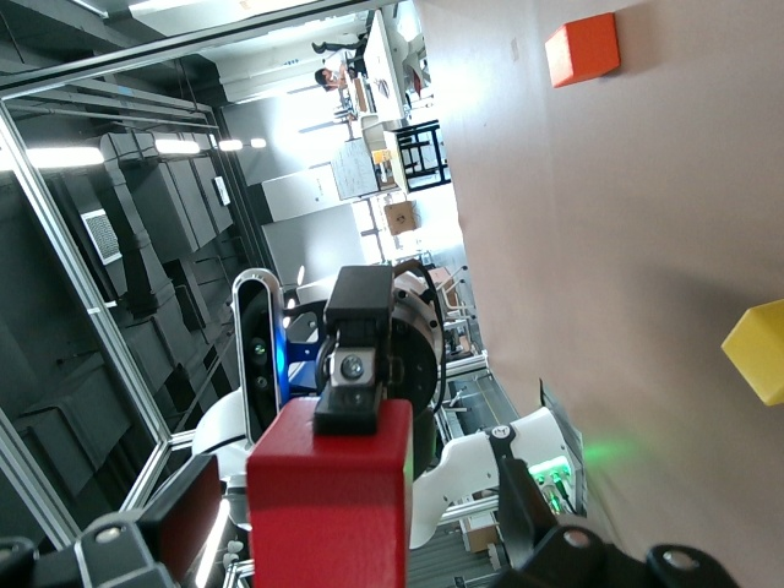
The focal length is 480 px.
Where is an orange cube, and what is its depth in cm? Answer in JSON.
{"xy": [582, 50], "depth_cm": 44.5}
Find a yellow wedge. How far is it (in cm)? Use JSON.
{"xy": [758, 349], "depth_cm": 29.9}
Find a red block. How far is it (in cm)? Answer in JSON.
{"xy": [332, 502], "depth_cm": 16.4}
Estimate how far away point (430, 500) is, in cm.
82.6
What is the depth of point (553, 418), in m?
0.89
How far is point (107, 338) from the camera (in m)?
1.46
